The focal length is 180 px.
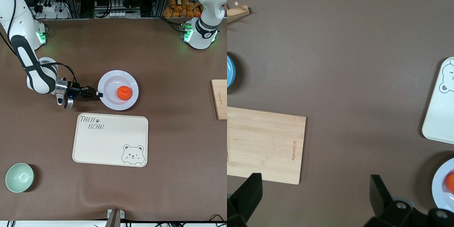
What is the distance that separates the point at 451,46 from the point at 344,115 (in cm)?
39.0

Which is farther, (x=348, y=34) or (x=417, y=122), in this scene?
(x=417, y=122)

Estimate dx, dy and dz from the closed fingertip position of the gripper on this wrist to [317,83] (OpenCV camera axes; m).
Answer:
(-0.052, -0.158, 0.418)

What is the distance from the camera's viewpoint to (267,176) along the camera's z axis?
60.4cm

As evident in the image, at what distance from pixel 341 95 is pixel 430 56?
302 mm

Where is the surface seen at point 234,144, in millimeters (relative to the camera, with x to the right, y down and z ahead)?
(-353, 105, 582)

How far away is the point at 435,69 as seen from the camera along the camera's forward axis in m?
0.595

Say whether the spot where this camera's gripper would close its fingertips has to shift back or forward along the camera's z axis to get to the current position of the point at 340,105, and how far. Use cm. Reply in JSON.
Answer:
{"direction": "forward", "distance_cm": 43.3}

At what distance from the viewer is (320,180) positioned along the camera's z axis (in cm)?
63.0

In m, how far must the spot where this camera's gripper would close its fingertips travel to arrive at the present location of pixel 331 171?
0.484

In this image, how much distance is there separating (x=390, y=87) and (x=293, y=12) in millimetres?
375

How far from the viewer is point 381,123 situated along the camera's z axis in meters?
0.612

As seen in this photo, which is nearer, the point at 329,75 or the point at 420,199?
the point at 329,75

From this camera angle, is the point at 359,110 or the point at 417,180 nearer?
the point at 359,110

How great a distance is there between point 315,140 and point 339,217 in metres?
0.300

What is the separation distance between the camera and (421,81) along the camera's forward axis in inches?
23.55

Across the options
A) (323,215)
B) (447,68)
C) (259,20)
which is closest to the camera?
(259,20)

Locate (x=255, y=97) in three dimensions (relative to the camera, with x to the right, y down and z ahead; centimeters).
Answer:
(-27.7, -5.1, 57.5)

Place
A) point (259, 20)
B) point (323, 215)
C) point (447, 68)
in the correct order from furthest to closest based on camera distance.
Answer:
1. point (323, 215)
2. point (447, 68)
3. point (259, 20)

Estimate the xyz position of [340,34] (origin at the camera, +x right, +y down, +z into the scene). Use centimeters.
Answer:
(-0.1, -24.1, 56.2)

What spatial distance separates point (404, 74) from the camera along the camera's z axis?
1.942 feet

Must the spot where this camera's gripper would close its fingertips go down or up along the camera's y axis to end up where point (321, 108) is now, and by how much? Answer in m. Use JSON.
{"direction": "up", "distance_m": 0.080}

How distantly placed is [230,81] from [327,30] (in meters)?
0.327

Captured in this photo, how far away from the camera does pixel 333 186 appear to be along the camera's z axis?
25.02 inches

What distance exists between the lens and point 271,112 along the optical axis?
575 millimetres

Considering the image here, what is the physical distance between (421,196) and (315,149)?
0.411 m

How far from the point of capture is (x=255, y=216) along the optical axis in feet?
2.091
